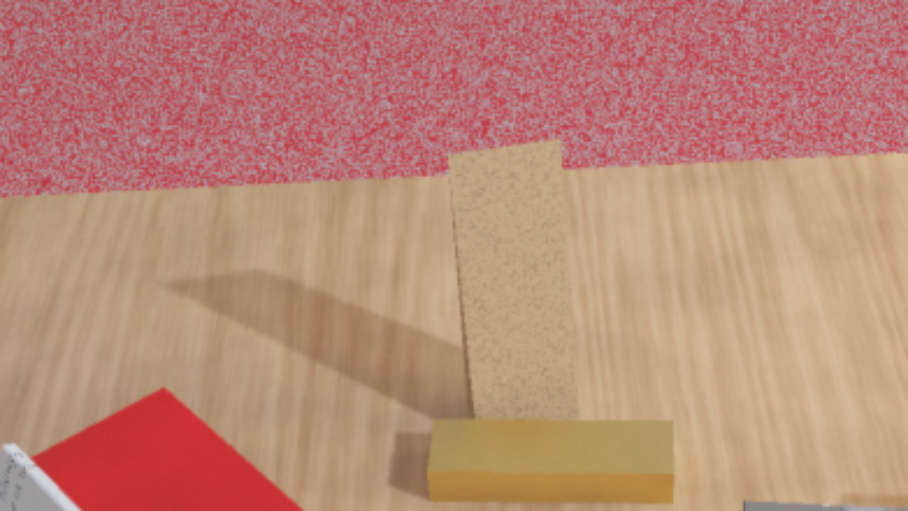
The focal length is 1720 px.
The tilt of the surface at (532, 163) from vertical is 11 deg.
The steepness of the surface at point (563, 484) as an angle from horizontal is 88 deg.
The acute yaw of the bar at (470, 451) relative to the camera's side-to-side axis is 5 deg.
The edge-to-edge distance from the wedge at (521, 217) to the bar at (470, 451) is 0.004 m.
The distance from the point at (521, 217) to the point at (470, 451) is 0.092 m.
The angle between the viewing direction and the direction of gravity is 53 deg.
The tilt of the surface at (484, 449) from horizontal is 0 deg.
